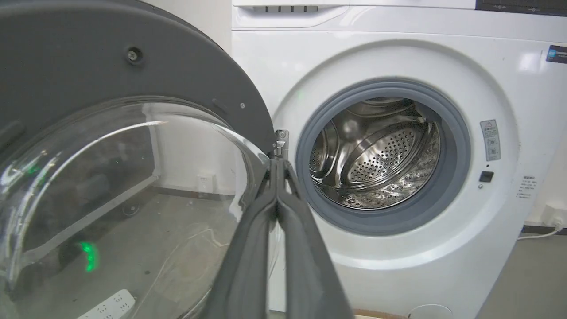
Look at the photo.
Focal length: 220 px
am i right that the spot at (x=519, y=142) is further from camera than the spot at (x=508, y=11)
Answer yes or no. yes
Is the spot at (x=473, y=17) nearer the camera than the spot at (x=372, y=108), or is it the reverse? the spot at (x=473, y=17)
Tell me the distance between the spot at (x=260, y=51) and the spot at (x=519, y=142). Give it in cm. 48.4 centimetres
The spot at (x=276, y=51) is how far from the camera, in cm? 37.3 centimetres
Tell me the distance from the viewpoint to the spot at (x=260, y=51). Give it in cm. 37.7 centimetres
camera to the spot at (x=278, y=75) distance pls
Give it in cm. 38.7 centimetres
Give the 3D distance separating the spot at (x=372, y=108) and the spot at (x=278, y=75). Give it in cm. 43.9 centimetres
